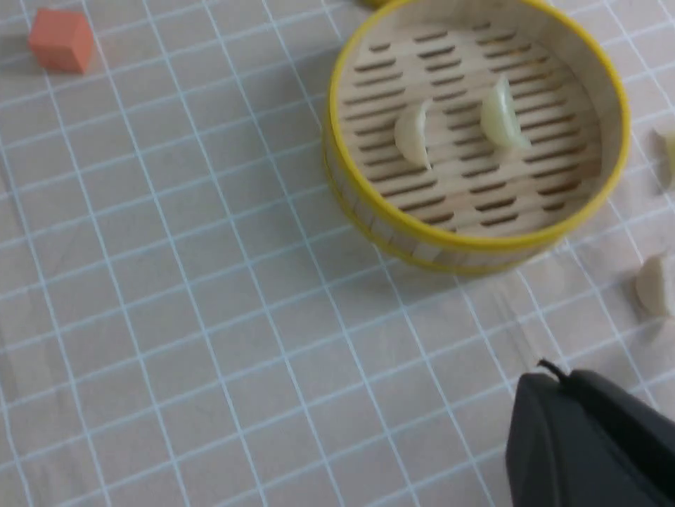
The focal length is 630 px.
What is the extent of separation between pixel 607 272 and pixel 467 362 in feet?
0.457

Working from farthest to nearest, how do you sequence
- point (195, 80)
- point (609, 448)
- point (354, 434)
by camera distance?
1. point (195, 80)
2. point (354, 434)
3. point (609, 448)

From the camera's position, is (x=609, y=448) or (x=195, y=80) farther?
(x=195, y=80)

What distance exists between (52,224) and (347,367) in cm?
25.3

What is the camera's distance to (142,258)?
1.586 ft

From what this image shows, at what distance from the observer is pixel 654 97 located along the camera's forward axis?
58.1 centimetres

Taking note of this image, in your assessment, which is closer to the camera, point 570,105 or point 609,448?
point 609,448

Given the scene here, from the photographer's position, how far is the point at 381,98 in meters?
0.519

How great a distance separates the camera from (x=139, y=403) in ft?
1.465

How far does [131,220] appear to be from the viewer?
49.3cm

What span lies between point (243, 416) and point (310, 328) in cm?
8.0

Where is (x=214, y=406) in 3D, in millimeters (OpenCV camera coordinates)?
(-88, 110, 451)

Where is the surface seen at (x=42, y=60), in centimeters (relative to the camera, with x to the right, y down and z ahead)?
(-24.4, -16.0, 52.0)

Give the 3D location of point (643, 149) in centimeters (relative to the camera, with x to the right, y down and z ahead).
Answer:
(26.2, -8.9, 56.1)

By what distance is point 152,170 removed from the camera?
1.669 feet

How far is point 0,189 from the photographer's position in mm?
491

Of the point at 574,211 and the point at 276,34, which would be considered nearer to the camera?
the point at 574,211

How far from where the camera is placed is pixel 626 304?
510mm

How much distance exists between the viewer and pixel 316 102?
21.39 inches

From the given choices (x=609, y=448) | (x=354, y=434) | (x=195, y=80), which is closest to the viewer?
(x=609, y=448)

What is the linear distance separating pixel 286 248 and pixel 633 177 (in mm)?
301

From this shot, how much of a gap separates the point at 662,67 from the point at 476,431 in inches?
14.85

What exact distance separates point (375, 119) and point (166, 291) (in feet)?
0.693
